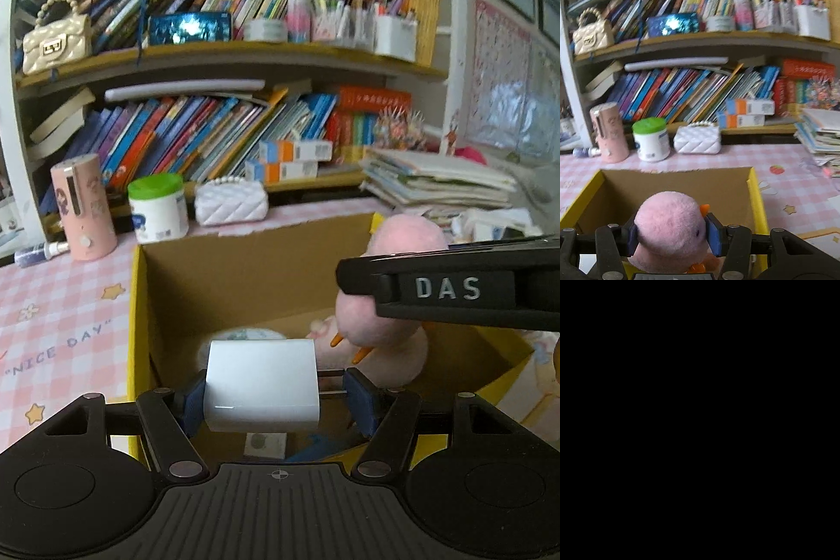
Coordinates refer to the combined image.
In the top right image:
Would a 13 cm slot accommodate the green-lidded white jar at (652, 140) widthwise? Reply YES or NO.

YES.

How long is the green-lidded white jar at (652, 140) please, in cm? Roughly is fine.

Roughly 13 cm.

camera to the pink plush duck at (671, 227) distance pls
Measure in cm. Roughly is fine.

Around 11 cm.

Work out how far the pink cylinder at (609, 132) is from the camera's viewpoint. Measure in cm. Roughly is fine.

It's roughly 55 cm from the lens.

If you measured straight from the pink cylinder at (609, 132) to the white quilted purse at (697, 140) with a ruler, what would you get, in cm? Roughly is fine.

Roughly 24 cm in a straight line.

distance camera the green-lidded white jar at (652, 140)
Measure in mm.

Somewhere near 529 mm.

